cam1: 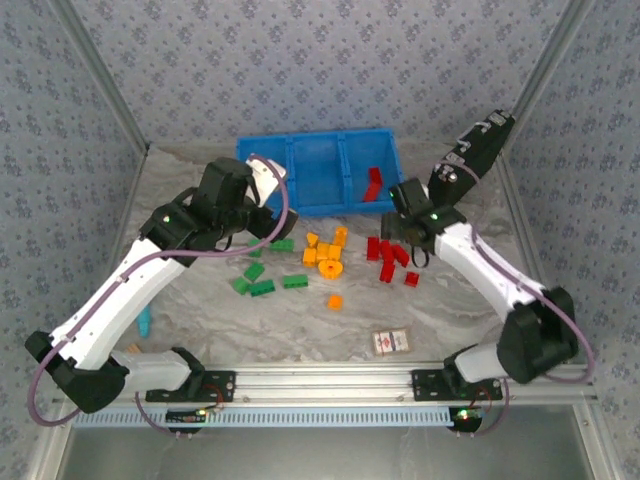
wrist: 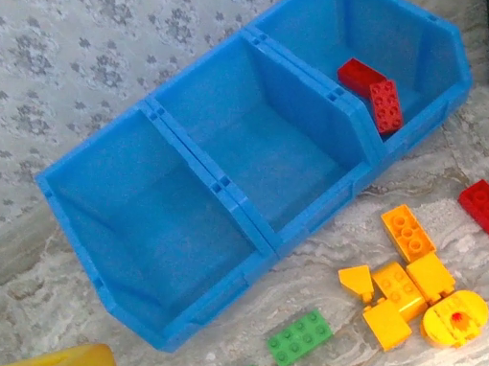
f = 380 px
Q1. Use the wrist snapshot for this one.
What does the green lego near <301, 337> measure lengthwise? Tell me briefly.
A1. 0.065 metres or so.

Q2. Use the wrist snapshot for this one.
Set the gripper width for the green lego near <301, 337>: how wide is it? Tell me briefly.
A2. 0.034 metres

